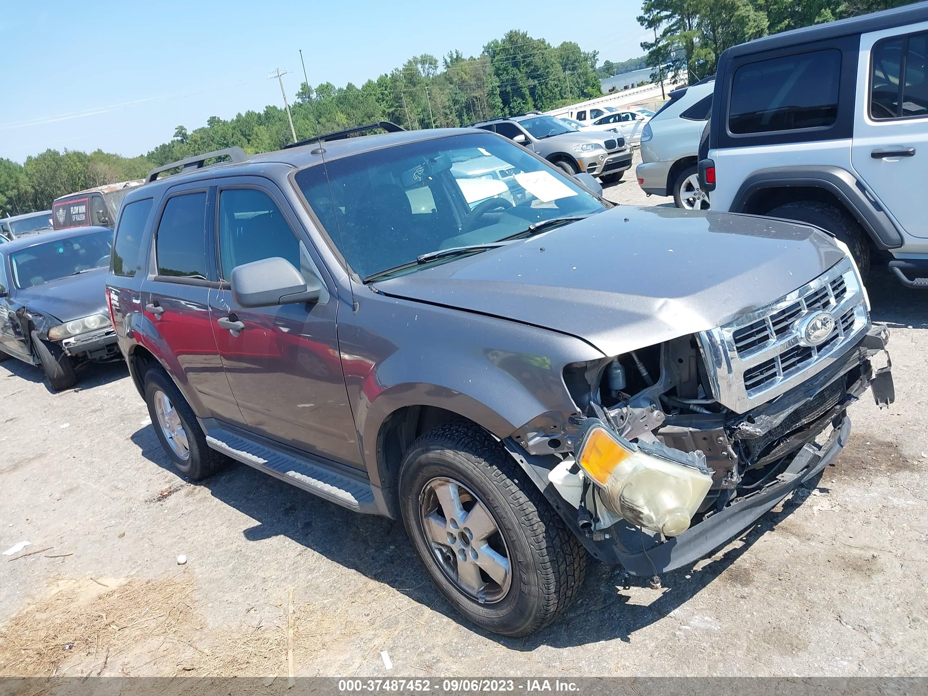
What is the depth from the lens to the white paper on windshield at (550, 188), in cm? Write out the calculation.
Opposite edges: (514, 175), (578, 194)
Physical span parallel to the image plane ≈ 36.7 cm
Apparent span = sqrt((578 - 514)^2 + (194 - 175)^2) = 67 px
Focal length ≈ 730 px
Distance = focal length * physical span / apparent span = 730 * 36.7 / 67 = 399.9 cm
